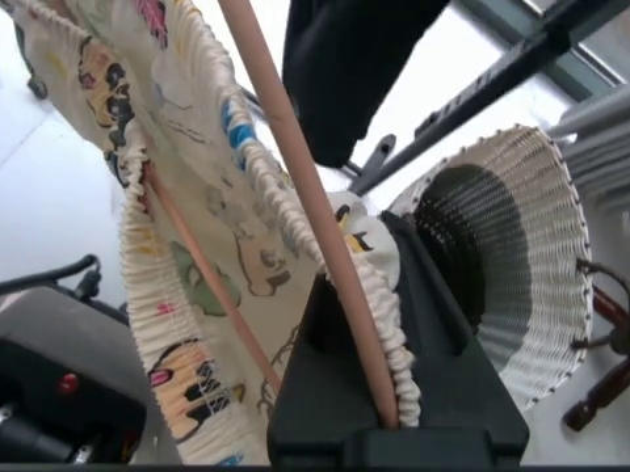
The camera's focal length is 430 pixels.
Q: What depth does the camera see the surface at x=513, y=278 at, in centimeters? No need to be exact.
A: ~83 cm
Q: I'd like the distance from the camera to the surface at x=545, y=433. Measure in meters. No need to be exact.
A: ~1.10 m
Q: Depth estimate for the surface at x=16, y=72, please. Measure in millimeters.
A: ~968 mm
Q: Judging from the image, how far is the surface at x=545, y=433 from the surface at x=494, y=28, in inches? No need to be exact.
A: ~45 in
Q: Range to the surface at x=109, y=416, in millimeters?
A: ~717 mm
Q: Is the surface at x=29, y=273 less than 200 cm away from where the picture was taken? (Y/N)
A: Y
